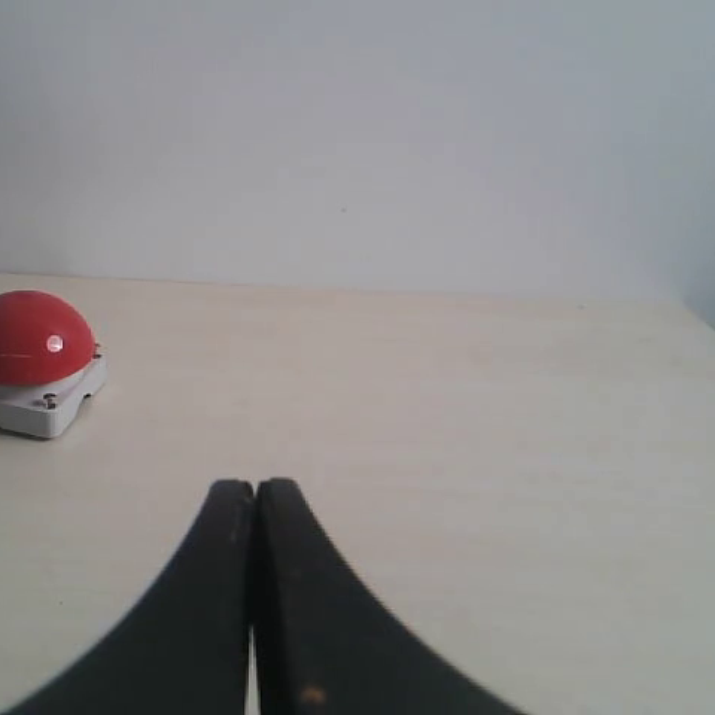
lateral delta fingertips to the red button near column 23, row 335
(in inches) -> Left: 5.5 inches
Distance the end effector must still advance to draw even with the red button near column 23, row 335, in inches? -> 12.9 inches
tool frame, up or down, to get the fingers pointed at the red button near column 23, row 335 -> Down
